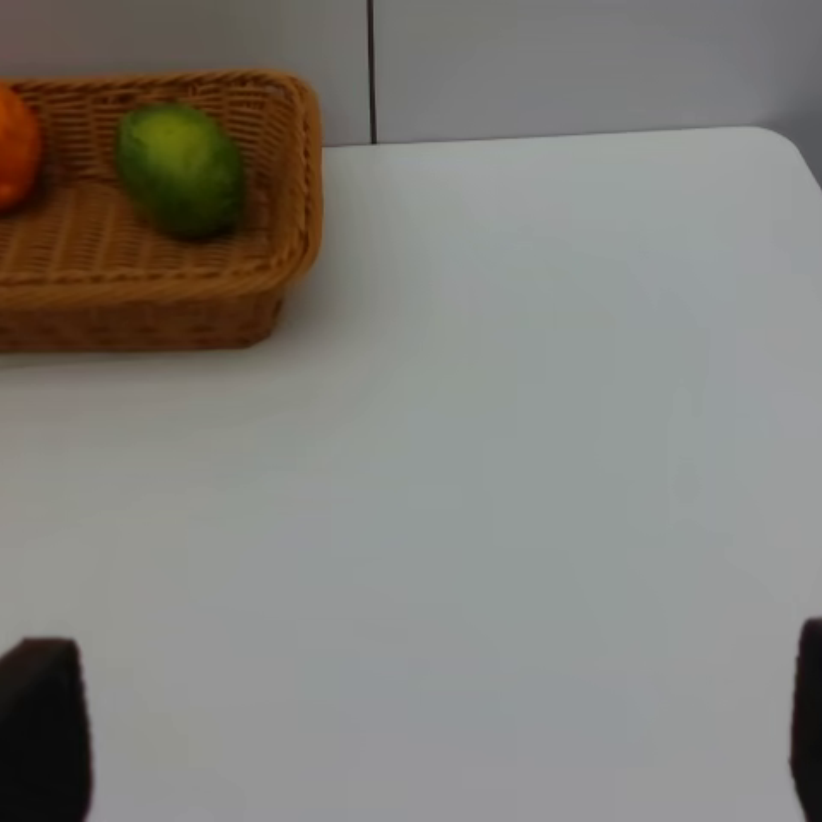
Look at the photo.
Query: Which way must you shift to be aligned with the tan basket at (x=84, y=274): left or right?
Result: Looks like left.
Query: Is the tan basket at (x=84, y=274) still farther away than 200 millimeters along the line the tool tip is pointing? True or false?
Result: true
